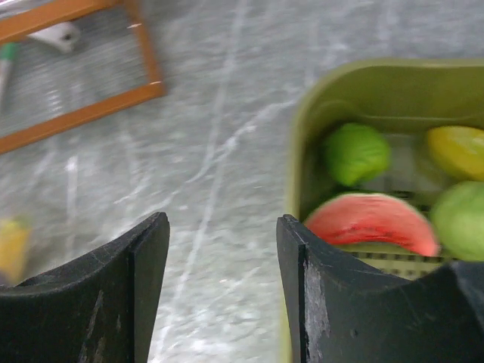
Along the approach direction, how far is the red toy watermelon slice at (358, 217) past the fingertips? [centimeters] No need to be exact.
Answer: ~12 cm
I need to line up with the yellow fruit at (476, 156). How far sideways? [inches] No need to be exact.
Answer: right by 10 in
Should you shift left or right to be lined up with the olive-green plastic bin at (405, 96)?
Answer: right
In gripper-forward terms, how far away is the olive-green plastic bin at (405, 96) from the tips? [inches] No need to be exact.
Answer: ~7 in
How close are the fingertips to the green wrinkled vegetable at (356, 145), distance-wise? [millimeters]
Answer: ~240 mm
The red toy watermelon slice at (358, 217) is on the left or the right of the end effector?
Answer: right
